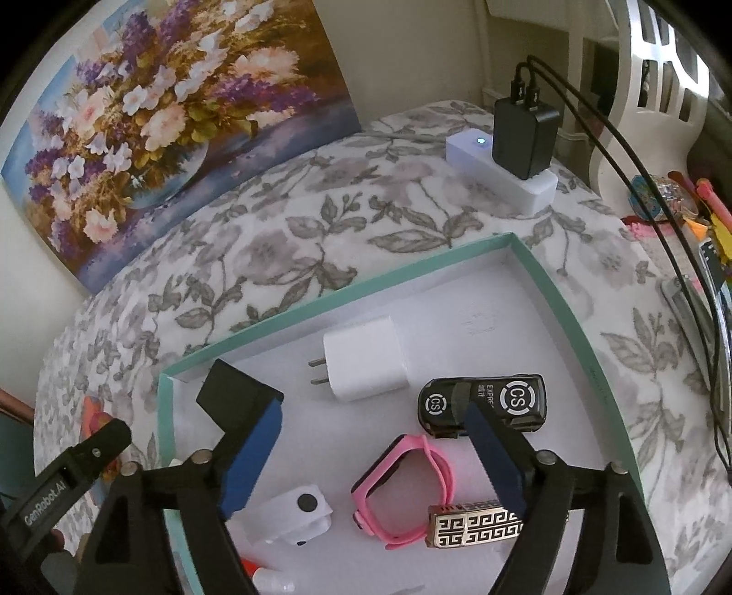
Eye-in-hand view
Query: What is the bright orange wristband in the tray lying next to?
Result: The wristband in the tray is pink, not orange, and it lies next to the gold and black patterned item.
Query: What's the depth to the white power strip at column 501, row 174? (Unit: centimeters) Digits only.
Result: 20.2
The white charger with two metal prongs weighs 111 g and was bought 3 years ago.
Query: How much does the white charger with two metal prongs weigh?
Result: 111 g
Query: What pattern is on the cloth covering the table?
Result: The cloth has a grey floral pattern of leaves and flowers on a white background.
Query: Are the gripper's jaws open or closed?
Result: Open
